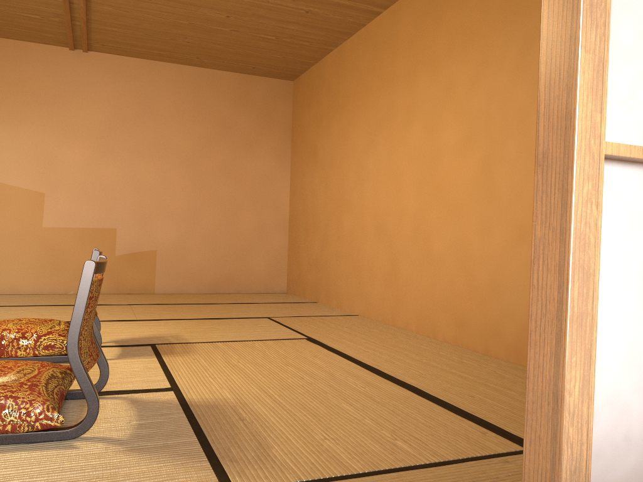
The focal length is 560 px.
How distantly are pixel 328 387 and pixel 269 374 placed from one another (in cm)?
34

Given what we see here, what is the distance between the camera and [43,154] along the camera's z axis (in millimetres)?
5579

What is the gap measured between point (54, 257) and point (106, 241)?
0.51 metres

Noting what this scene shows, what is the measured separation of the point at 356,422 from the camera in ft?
6.34

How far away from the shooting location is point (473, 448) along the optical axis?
172cm

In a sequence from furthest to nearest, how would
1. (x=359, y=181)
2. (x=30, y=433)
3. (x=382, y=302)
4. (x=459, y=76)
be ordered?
(x=359, y=181) > (x=382, y=302) > (x=459, y=76) > (x=30, y=433)

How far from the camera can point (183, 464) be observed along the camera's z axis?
60.3 inches

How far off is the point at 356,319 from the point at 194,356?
6.26 feet

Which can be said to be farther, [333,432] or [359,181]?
[359,181]

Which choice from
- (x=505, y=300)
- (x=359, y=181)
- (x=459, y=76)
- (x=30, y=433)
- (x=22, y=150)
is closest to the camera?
(x=30, y=433)

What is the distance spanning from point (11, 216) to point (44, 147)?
76 centimetres

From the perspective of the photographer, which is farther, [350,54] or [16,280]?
[16,280]

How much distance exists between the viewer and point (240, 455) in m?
1.60

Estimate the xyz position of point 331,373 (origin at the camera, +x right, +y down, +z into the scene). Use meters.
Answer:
(0.05, 0.58, 2.66)

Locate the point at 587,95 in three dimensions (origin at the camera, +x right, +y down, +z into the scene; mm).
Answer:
(196, -115, 409)

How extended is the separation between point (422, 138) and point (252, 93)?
3042 mm

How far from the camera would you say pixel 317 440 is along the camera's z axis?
1.76m

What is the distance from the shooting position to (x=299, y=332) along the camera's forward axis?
3779 mm

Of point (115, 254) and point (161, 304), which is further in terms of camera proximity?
point (115, 254)

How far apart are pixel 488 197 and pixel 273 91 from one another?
3879 millimetres

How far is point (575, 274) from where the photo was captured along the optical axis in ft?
1.35

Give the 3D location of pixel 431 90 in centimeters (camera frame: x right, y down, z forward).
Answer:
(76, -111, 383)

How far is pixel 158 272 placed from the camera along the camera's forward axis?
6.04 m
